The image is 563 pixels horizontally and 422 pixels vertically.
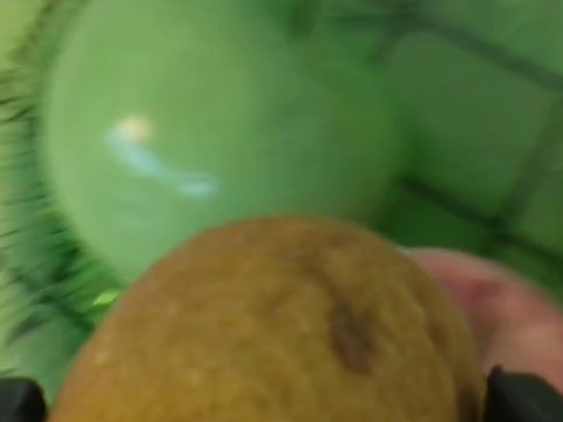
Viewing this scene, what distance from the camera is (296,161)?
19.9 cm

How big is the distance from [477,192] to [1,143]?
13.1 cm

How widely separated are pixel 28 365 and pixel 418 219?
0.11m

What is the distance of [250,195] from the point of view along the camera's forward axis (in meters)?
0.20

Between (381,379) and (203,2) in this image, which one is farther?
(203,2)

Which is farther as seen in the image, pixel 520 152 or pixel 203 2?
pixel 520 152

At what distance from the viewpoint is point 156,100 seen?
203mm

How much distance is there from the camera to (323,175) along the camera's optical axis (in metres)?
0.20

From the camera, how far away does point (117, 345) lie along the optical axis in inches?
4.00

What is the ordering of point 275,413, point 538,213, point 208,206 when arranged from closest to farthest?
point 275,413
point 208,206
point 538,213

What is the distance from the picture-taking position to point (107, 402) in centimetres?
9.7

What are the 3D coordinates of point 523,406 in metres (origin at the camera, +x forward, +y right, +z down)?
(0.105, 0.023, 0.019)

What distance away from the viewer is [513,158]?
259mm

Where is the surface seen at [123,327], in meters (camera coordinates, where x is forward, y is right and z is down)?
(0.104, -0.015, 0.011)

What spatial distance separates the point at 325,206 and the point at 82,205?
0.06m

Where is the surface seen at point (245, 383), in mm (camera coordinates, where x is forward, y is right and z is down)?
(93, -3, 15)

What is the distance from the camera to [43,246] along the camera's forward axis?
0.28 metres

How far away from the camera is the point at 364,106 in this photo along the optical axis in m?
0.21

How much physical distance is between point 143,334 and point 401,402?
0.03 meters

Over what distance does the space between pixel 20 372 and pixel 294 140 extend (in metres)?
0.12

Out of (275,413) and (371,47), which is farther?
(371,47)

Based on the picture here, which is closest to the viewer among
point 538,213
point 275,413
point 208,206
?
point 275,413

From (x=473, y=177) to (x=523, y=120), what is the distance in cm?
1.8
